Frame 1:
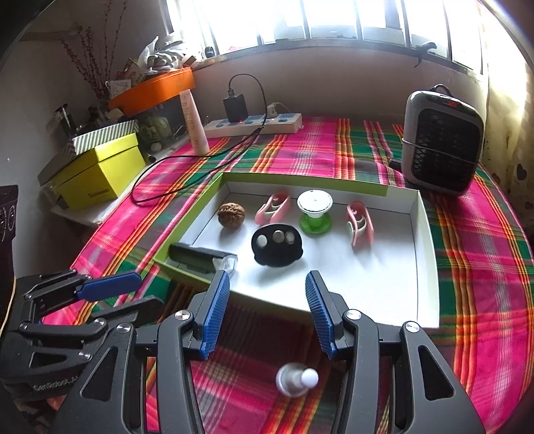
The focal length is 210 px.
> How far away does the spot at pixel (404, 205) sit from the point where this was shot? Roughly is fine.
Looking through the camera, the spot at pixel (404, 205) is about 19 cm away.
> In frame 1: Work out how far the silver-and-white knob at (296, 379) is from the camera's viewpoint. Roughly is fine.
In camera coordinates, the silver-and-white knob at (296, 379) has a depth of 10 cm.
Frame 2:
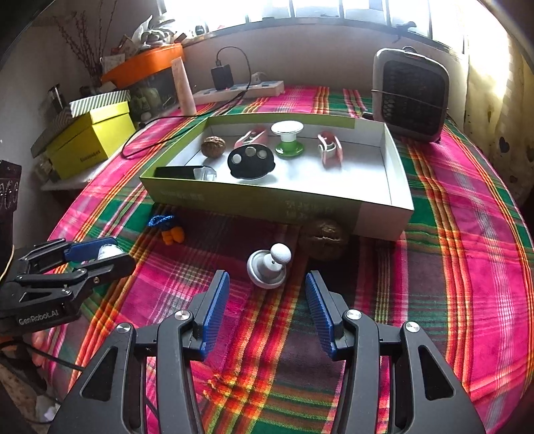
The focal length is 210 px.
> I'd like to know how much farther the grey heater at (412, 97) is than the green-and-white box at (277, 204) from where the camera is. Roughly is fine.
From the camera, the grey heater at (412, 97) is more distant than the green-and-white box at (277, 204) by 4 cm.
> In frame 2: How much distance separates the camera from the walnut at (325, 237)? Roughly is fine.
The distance between the lens and the walnut at (325, 237) is 12 cm.
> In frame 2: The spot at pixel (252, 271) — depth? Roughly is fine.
The spot at pixel (252, 271) is at a depth of 12 cm.
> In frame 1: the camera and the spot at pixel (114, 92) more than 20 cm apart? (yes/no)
yes
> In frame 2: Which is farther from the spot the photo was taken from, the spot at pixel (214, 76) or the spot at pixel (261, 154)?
Depth comparison of the spot at pixel (214, 76) and the spot at pixel (261, 154): the farther is the spot at pixel (214, 76).
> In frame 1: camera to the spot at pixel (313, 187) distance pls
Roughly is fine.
Measured from the camera, the spot at pixel (313, 187) is 23 cm away.
